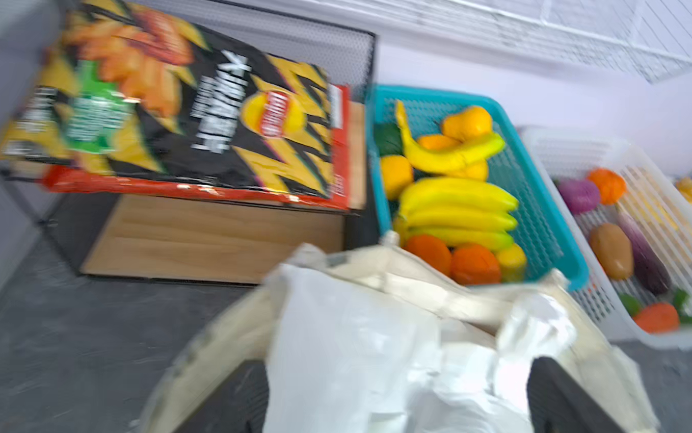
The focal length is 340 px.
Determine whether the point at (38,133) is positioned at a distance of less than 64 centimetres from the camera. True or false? true
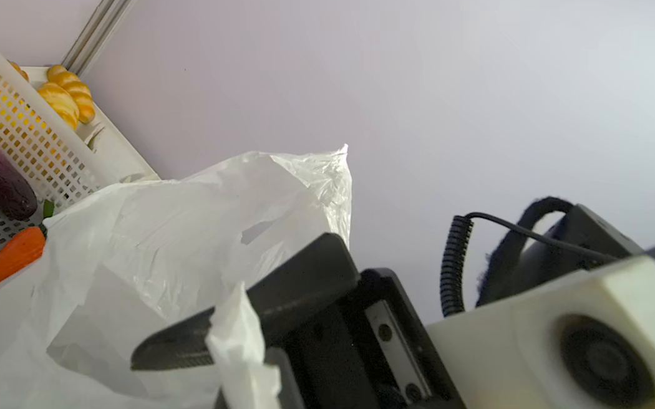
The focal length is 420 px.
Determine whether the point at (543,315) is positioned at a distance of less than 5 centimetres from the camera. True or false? false
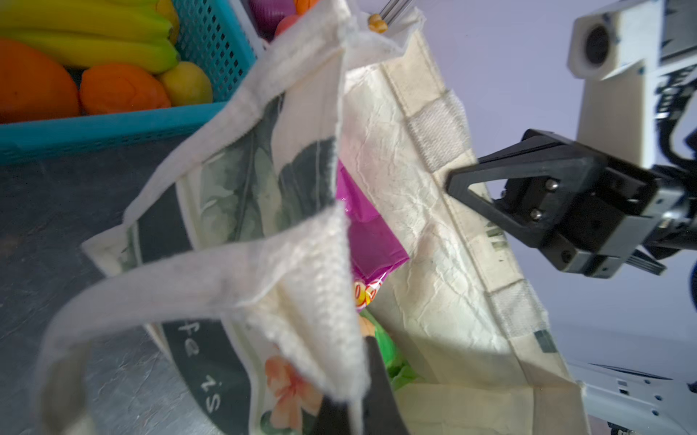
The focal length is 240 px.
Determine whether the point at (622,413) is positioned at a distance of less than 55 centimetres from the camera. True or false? true
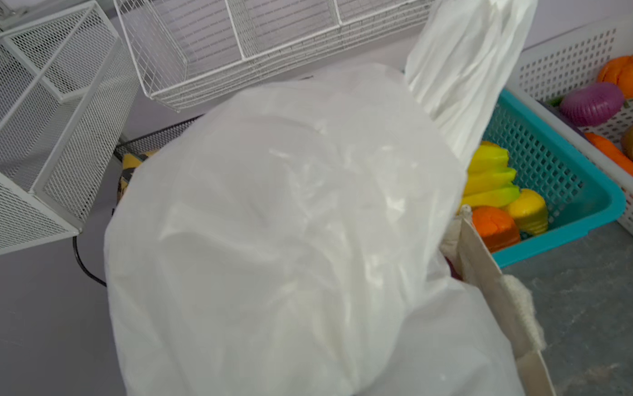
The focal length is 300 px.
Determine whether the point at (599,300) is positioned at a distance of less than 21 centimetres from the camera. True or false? false
